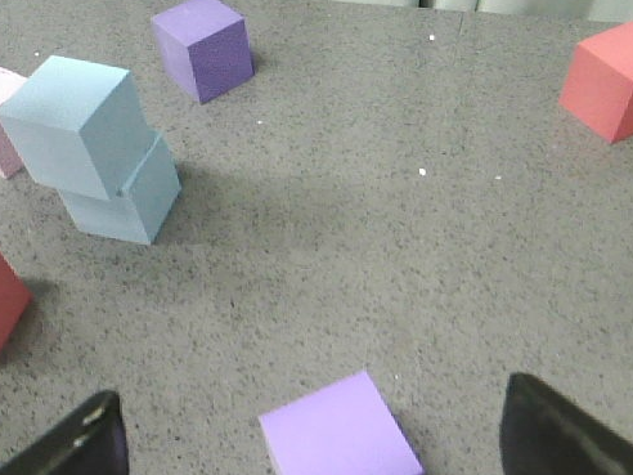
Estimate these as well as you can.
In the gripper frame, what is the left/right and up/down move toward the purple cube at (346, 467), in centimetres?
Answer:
Right 1.4 centimetres and down 12.7 centimetres
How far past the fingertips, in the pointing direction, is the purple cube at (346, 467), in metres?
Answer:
0.148 metres
